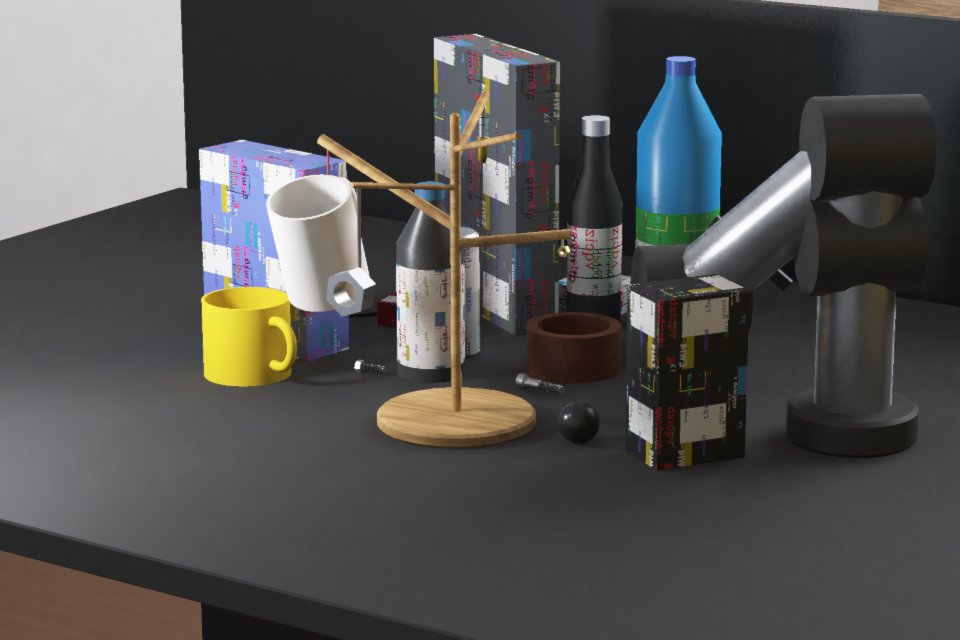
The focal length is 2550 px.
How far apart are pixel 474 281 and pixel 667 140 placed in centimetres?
24.9

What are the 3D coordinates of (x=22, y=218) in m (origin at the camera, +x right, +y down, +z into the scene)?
(-0.901, -0.200, 5.016)

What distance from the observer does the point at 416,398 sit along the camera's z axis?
8.231ft

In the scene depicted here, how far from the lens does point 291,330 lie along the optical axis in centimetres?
256.7

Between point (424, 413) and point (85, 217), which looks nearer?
point (424, 413)

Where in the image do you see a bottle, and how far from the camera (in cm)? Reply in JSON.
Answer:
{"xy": [595, 228], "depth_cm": 275.6}

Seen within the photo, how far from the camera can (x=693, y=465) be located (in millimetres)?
2356

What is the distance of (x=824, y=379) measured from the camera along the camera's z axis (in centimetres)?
239.6

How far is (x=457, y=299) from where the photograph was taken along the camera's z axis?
95.94 inches

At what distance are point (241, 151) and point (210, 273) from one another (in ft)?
0.464

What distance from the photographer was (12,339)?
2761 millimetres

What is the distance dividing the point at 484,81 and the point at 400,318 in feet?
1.024

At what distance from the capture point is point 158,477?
91.62 inches

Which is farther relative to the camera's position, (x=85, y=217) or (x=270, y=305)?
(x=85, y=217)

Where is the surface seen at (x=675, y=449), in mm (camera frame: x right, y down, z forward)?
(180, 119, 2344)

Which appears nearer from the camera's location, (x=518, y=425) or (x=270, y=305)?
(x=518, y=425)

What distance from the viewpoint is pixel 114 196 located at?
5131 mm

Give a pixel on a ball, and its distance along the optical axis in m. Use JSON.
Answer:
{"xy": [578, 422], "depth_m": 2.396}

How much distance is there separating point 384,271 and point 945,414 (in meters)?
0.797
